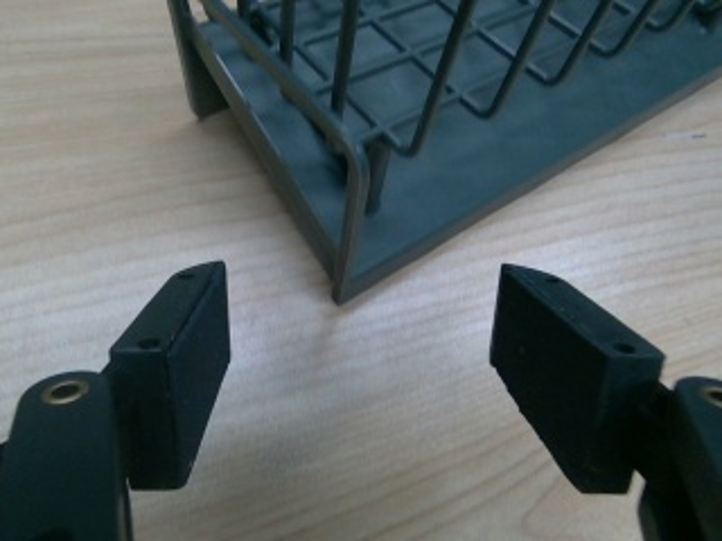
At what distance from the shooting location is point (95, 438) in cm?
5.5

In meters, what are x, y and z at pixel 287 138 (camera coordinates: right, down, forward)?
(-0.021, -0.038, 0.141)

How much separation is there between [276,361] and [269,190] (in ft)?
0.20

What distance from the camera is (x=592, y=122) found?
0.18 meters

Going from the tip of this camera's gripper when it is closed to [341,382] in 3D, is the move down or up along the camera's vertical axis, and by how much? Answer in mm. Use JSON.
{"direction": "down", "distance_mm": 23}

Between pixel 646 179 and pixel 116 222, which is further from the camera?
pixel 646 179

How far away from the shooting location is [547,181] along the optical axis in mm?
188

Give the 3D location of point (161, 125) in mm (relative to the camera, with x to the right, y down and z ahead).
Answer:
(-73, -54, 174)

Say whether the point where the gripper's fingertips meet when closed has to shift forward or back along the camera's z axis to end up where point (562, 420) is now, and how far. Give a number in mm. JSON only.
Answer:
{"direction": "back", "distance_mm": 36}

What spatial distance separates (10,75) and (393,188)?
154mm

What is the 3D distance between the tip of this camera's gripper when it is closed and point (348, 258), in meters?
0.02

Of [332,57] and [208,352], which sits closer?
[208,352]

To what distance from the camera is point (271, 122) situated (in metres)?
0.14

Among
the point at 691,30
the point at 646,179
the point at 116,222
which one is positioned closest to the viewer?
the point at 116,222

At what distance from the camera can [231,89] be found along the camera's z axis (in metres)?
0.14

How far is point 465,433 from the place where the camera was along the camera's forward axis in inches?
5.30

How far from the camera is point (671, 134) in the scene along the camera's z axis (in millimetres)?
212

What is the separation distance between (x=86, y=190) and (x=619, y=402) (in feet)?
0.52

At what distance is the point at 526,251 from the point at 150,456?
0.448 ft

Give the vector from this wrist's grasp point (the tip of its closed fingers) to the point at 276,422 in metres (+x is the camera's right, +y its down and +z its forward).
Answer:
(-0.021, 0.033, 0.014)

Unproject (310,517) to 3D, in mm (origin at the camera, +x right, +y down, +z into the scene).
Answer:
(-13, 60, 118)

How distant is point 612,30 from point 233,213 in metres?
0.16

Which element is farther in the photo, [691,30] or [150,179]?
[691,30]

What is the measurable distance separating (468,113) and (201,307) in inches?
4.80

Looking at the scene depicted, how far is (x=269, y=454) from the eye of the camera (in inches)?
4.86

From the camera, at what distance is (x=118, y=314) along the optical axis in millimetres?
134

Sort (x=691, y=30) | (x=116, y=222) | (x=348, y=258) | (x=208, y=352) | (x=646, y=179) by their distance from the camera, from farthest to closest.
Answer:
(x=691, y=30) > (x=646, y=179) > (x=116, y=222) > (x=348, y=258) > (x=208, y=352)
